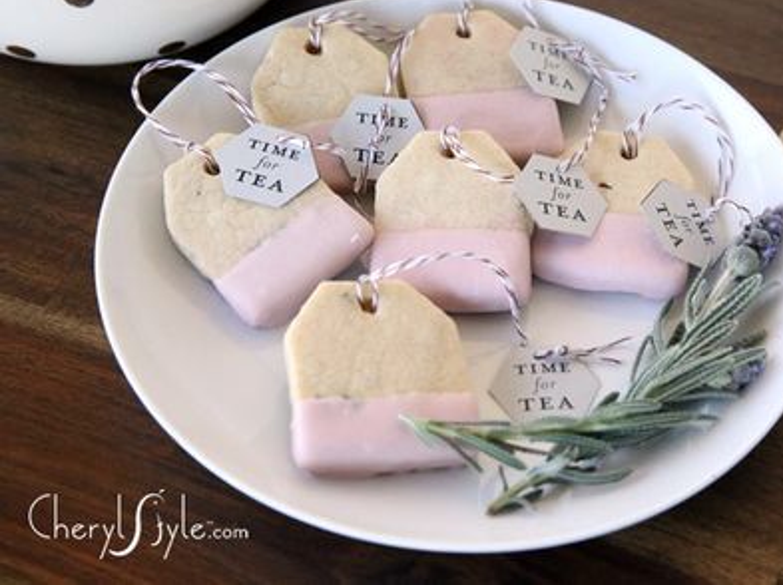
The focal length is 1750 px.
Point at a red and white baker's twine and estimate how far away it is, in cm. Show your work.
Position in the image: (511, 293)
Endpoints: (361, 275), (620, 361)
Size in the image = √((620 - 361)² + (361 - 275)²) = 273 px
True size ≈ 9.6 cm
Depth = focal length × true size / size in the image = 1750 × 9.6 / 273 = 61.5 cm
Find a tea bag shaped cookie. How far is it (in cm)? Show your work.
Position in the image: (260, 239)
Endpoints: (164, 203), (341, 269)
Size in the image = √((341 - 164)² + (269 - 203)²) = 189 px
True size ≈ 6.9 cm
Depth = focal length × true size / size in the image = 1750 × 6.9 / 189 = 63.9 cm
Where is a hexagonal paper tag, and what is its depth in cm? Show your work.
Position in the image: (542, 387)
Endpoints: (493, 383), (598, 389)
Size in the image = √((598 - 493)² + (389 - 383)²) = 105 px
True size ≈ 3.8 cm
Depth = focal length × true size / size in the image = 1750 × 3.8 / 105 = 63.3 cm
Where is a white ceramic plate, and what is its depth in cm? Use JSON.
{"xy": [443, 510], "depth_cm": 59.3}
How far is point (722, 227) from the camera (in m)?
0.68
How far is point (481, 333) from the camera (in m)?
0.65
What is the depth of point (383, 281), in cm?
62.3
